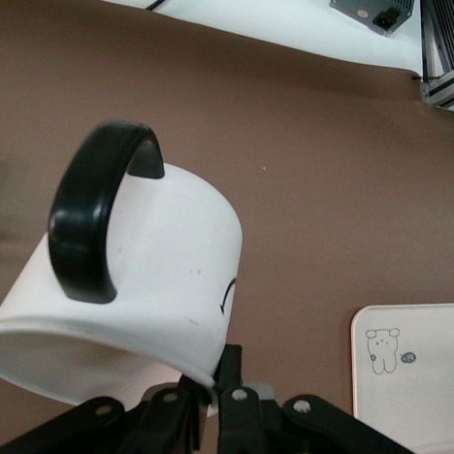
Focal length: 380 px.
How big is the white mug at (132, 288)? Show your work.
Real size: about 11.8 cm
Edges: (67, 402), (197, 177)
Apparent size = sqrt((197 - 67)^2 + (402 - 177)^2) = 260 px
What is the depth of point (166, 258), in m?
0.140
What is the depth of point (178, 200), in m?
0.158
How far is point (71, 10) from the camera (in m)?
0.462
